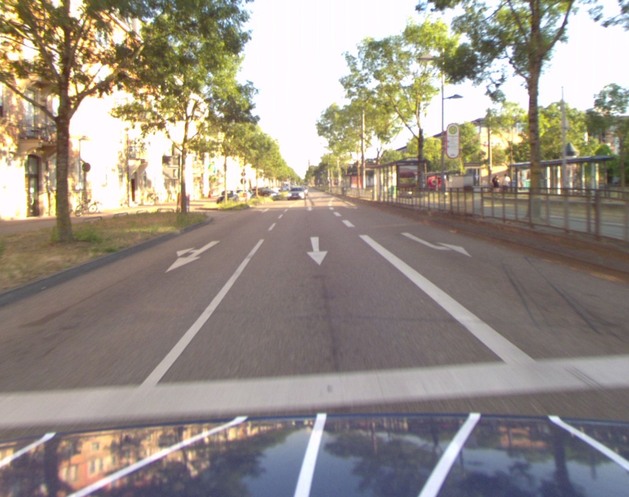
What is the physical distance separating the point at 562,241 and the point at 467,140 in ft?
136

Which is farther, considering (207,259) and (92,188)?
(92,188)

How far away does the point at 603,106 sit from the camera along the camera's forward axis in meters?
22.9

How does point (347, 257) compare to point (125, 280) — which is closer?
point (125, 280)

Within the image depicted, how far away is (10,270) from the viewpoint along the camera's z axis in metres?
9.17

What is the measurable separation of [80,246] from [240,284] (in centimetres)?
601

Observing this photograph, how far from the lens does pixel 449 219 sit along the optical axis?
15903 mm

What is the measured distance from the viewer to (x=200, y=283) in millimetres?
8390

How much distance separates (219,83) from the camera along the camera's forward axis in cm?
2142

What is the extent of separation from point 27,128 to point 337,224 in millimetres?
17999

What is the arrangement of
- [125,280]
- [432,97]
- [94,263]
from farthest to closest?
[432,97], [94,263], [125,280]

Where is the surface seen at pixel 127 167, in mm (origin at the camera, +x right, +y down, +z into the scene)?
(-15531, -6823, 37464)

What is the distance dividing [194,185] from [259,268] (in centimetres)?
5397

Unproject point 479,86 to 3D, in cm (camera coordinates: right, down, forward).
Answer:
(537, -522, 1398)

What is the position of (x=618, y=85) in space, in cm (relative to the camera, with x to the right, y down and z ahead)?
(1585, -847, 2231)

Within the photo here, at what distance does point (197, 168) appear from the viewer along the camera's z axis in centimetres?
6050

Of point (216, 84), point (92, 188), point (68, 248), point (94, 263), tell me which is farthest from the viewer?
point (92, 188)

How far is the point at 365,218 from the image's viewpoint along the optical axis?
21673 mm

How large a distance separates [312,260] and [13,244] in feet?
31.4

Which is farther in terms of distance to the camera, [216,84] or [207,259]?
[216,84]

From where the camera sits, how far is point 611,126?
22.4 m

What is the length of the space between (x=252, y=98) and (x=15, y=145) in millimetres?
12275

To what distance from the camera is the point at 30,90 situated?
24.0 metres
